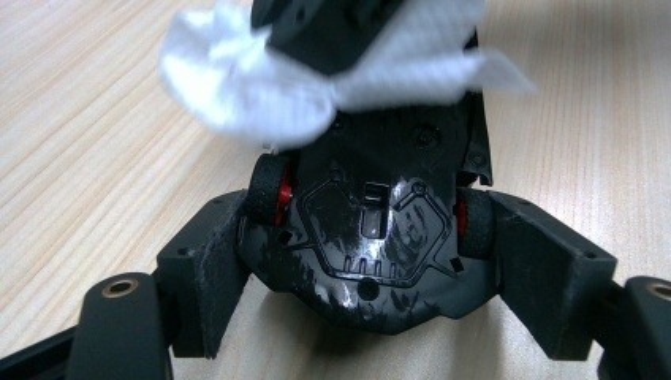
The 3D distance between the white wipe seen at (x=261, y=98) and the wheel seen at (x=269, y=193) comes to 2.5 cm.
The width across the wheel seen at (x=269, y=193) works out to 1.0 cm.
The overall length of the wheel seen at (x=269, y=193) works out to 1.7 cm.
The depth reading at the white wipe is 8.9 cm.
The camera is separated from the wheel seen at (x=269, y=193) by 8.4 cm.
